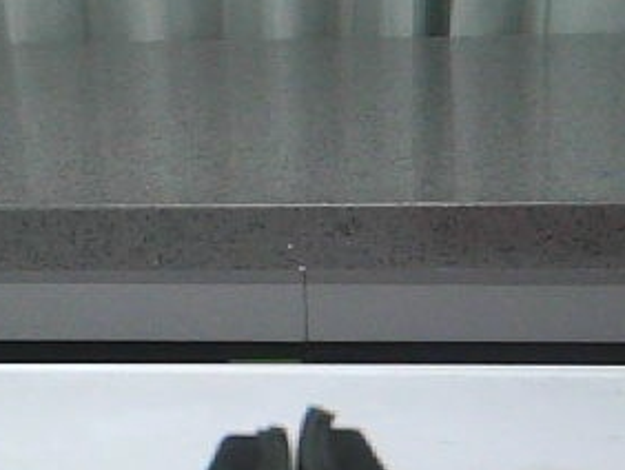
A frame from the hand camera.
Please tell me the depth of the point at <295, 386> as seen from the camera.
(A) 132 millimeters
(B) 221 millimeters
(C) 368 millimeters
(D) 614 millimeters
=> (D)
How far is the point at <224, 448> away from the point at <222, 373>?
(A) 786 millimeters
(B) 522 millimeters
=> (B)
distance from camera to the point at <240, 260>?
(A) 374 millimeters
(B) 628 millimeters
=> (B)
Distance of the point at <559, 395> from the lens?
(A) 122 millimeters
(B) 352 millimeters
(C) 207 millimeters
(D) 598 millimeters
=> (D)
